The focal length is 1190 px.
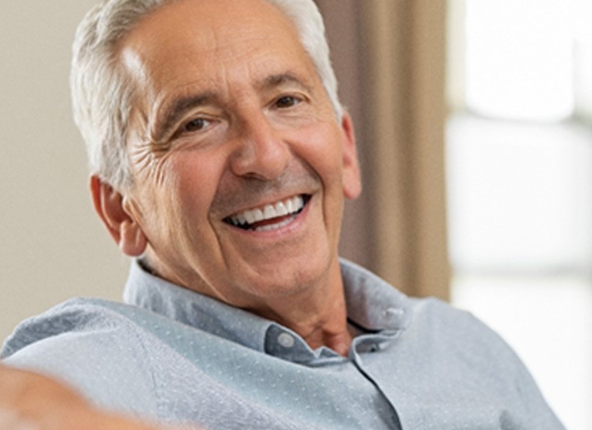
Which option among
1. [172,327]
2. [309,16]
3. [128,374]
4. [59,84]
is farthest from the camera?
[59,84]

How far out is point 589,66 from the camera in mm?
3996

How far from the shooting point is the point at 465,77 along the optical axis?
12.3 feet

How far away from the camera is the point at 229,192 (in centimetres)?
159

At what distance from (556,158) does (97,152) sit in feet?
8.08

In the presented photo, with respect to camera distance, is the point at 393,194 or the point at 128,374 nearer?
the point at 128,374

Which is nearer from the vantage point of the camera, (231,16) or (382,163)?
(231,16)

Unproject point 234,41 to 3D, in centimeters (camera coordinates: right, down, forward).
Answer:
(-8, -24, 161)

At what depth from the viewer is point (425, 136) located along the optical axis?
3.46 meters

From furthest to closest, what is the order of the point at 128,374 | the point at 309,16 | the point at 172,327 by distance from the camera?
the point at 309,16 → the point at 172,327 → the point at 128,374

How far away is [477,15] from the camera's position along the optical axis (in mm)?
3846

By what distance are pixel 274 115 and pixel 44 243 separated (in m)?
1.52

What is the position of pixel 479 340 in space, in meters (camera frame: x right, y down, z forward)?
(0.28, 0.19, 1.82)

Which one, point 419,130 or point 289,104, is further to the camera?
point 419,130

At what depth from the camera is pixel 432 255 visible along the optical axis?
3472 millimetres

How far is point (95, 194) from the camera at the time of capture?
1755 millimetres

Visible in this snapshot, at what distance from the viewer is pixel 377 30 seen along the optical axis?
3.41m

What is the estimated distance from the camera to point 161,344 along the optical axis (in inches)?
52.1

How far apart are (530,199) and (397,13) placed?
2.68ft

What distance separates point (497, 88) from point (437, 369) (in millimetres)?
2272

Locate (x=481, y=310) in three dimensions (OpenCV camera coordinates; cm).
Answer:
(59, 30, 379)

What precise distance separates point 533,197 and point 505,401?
7.30 feet

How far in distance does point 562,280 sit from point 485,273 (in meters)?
0.30
